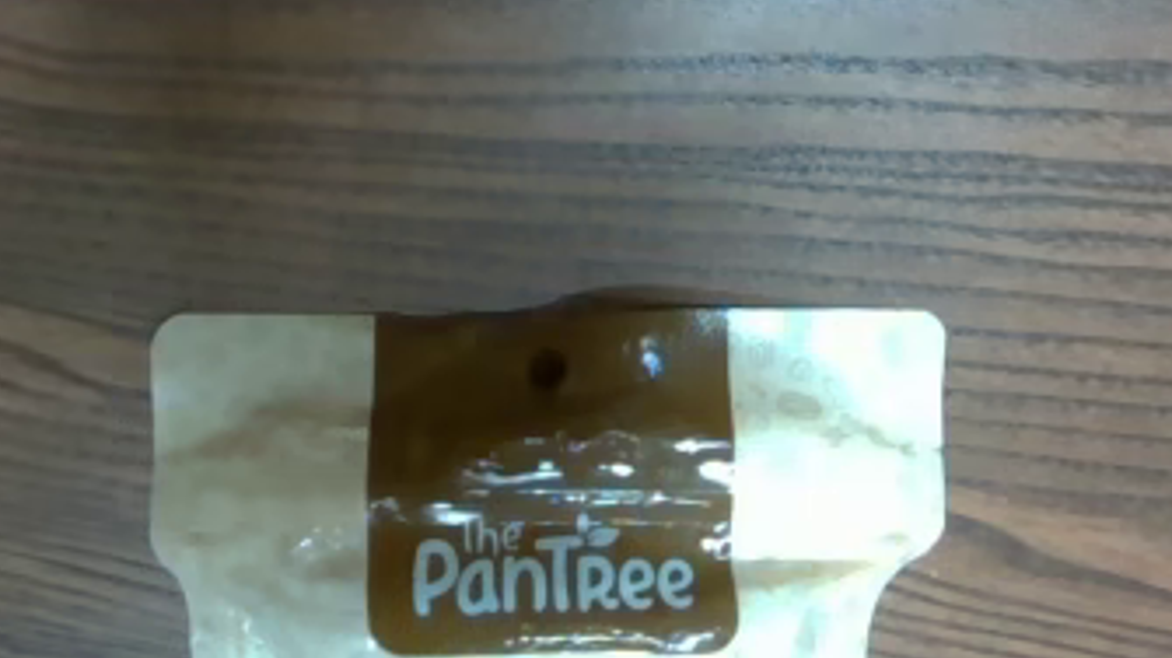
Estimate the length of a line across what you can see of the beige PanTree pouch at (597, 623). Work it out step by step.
Physical size: about 13.7 cm
Edges: (194, 623), (869, 623)
Size in pixels = 869 - 194 = 675 px
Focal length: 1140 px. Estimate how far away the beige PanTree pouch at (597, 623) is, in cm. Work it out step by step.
Depth = focal length * physical size / size in pixels = 1140 * 13.7 / 675 = 23.1 cm
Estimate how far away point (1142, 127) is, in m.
0.215
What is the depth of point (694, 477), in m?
0.216
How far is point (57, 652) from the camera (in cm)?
24.9
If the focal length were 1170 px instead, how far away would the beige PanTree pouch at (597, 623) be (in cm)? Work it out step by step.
Depth = focal length * physical size / size in pixels = 1170 * 13.7 / 675 = 23.7 cm
